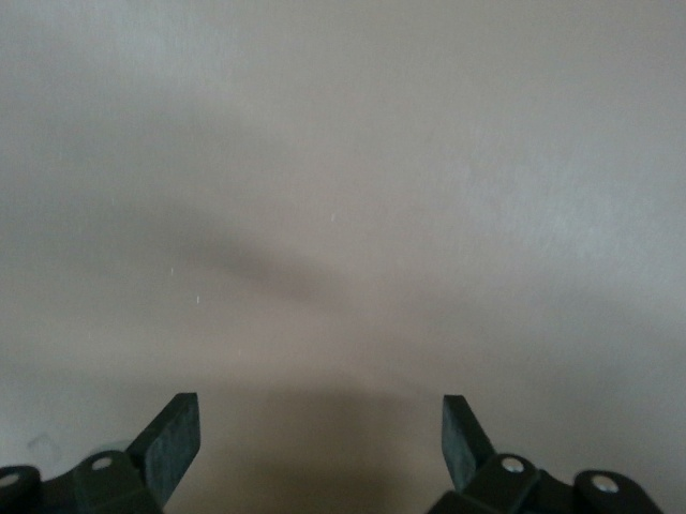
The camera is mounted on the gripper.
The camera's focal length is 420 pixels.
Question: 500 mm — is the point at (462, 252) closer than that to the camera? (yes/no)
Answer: Yes.

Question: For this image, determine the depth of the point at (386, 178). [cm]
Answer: About 26.8 cm from the camera.

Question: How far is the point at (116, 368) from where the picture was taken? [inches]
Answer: The depth is 11.8 in.

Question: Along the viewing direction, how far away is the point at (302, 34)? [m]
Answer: 0.249 m.

